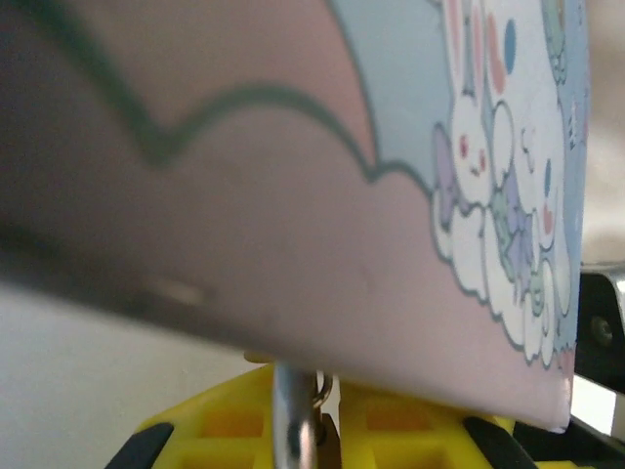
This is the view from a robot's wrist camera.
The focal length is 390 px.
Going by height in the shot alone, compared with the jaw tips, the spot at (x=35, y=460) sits lower.
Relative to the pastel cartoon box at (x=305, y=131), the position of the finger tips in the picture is lower.
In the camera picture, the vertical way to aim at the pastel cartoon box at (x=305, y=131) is up.
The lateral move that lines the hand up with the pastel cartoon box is 0.1 inches left.
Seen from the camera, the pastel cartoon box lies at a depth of 1.7 inches.
